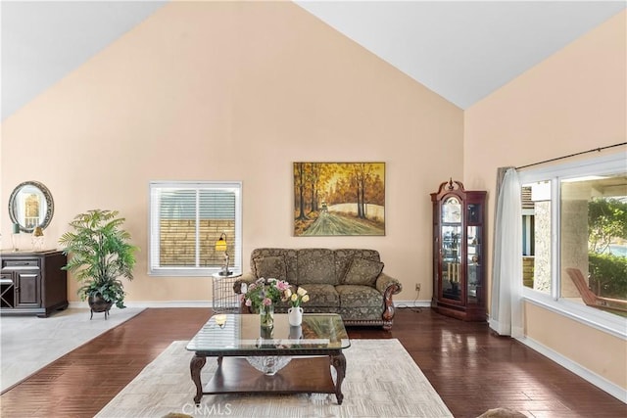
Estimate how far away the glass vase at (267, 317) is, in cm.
353.7
